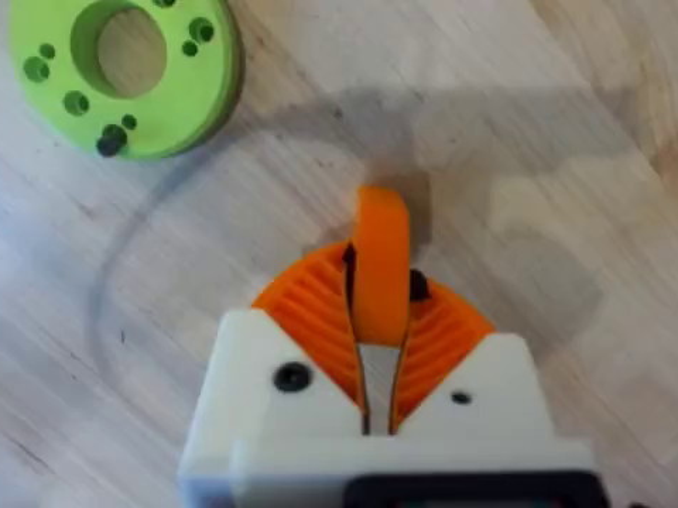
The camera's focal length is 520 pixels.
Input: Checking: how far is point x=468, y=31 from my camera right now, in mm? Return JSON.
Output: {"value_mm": 223}
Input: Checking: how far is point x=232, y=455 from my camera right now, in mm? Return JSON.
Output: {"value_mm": 109}
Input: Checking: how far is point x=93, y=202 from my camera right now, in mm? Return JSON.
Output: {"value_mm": 248}
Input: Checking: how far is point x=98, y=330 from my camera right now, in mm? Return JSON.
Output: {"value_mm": 266}
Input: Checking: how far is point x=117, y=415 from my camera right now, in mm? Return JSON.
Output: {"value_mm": 279}
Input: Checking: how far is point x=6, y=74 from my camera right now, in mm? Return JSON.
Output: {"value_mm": 233}
